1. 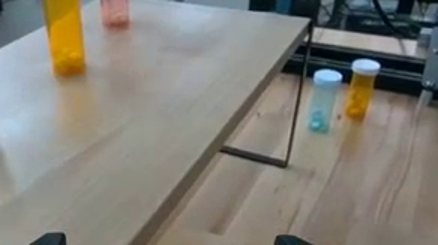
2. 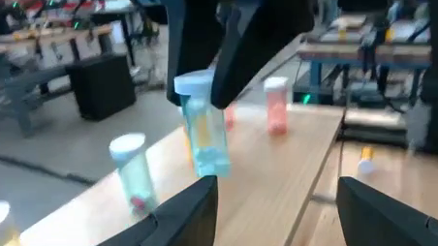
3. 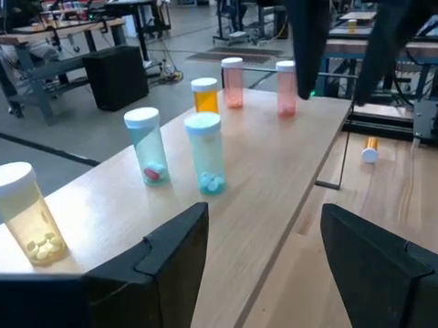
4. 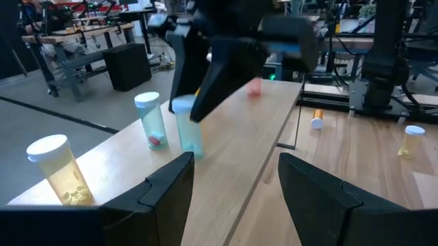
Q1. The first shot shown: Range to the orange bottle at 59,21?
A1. 12.0in or so.

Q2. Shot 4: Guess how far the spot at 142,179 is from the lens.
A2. Close to 8.4in.

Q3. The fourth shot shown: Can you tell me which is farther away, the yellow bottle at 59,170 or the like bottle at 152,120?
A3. I think the like bottle.

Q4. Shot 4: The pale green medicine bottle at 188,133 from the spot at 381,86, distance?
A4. They're about 21.0in apart.

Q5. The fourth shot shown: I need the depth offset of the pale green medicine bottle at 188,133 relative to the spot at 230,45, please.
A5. Roughly 1.6in.

